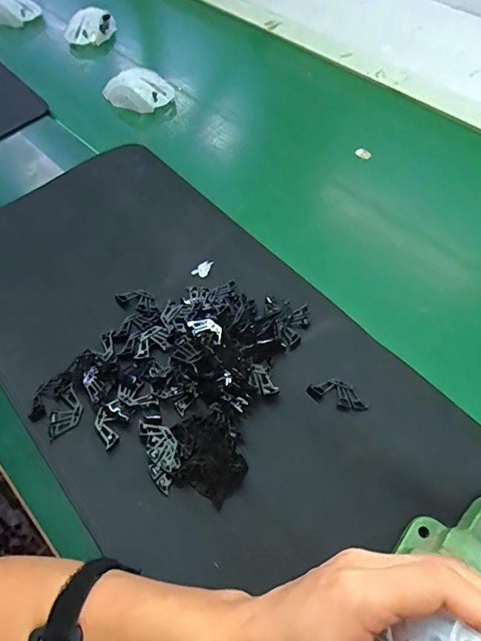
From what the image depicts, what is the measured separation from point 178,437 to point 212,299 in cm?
14.3

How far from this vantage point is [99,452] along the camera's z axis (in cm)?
37.4

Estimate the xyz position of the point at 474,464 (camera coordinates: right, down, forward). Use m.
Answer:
(0.195, 0.120, 0.363)

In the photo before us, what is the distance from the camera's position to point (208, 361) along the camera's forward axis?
15.52 inches

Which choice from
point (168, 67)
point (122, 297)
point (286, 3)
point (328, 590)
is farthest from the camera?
point (168, 67)

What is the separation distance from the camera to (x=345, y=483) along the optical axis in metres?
0.36

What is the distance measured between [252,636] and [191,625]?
38 millimetres

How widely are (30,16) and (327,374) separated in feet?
2.95

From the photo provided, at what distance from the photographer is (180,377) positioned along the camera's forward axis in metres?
0.40

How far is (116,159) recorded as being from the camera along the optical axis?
1.916 ft

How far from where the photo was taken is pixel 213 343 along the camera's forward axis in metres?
0.40

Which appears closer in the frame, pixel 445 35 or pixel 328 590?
pixel 328 590

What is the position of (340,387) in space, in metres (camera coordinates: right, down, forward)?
(0.090, 0.061, 0.392)

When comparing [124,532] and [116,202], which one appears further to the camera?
[116,202]

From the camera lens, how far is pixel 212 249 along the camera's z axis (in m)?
0.50

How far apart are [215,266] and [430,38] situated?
58.2 centimetres

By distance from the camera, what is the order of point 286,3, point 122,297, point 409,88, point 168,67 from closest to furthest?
1. point 122,297
2. point 409,88
3. point 286,3
4. point 168,67

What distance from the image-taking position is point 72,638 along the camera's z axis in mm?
257

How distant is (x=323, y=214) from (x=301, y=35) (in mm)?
419

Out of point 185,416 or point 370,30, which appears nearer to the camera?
point 185,416

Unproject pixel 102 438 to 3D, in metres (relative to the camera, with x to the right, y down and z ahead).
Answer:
(-0.120, 0.103, 0.377)

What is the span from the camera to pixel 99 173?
0.57m

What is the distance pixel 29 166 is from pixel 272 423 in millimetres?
480
